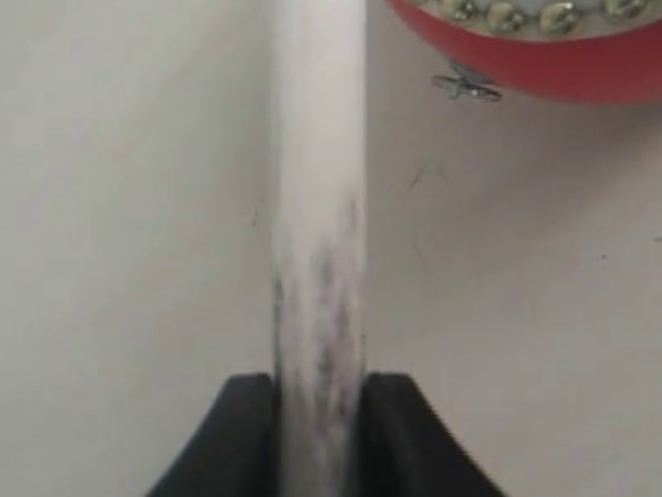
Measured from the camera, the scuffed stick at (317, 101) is 10 cm away.
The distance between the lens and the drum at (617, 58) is 18 cm.
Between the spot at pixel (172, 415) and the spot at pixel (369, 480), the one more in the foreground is the spot at pixel (369, 480).
